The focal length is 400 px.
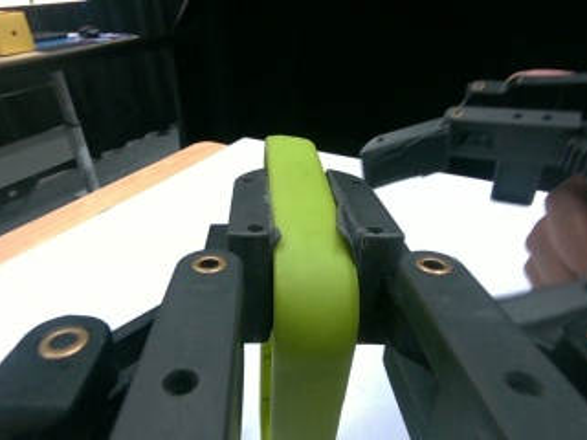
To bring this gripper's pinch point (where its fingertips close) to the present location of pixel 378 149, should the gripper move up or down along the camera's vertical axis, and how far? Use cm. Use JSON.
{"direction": "up", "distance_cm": 3.4}

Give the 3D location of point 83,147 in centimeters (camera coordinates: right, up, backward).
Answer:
(-88.6, 30.6, -162.4)

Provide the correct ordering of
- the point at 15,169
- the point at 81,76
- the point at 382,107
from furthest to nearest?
the point at 81,76 → the point at 15,169 → the point at 382,107

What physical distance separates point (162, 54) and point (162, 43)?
3.898ft

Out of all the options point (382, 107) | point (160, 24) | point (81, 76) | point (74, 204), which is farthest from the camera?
point (160, 24)

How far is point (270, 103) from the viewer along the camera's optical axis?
1.365 metres

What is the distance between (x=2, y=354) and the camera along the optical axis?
27.6 centimetres

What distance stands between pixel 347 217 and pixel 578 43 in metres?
0.949

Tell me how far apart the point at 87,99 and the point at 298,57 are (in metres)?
1.361

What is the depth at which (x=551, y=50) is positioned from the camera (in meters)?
0.828

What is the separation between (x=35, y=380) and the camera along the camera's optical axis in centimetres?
5.1

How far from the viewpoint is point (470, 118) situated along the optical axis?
0.560 feet

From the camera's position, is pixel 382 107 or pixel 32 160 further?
pixel 32 160

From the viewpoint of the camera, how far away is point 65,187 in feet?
6.369

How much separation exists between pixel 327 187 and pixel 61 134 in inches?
71.94

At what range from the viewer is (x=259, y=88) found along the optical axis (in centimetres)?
136.8

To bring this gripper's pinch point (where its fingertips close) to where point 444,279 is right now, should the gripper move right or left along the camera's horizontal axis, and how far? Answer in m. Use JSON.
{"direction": "right", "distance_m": 0.025}

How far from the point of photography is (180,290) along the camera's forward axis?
0.069m

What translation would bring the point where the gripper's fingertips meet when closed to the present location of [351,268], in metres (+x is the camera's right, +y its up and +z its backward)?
(0.009, -0.008, 0.026)

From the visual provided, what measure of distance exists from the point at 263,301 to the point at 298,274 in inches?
0.43

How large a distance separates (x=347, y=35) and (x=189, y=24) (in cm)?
56.5

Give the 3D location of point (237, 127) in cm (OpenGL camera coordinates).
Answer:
(-21.4, 35.2, -150.6)

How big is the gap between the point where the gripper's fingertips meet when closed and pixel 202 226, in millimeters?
323

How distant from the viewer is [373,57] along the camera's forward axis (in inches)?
41.76

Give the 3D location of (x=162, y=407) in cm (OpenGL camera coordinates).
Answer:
(-1.6, -2.2, -4.6)

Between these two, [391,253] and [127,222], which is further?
[127,222]
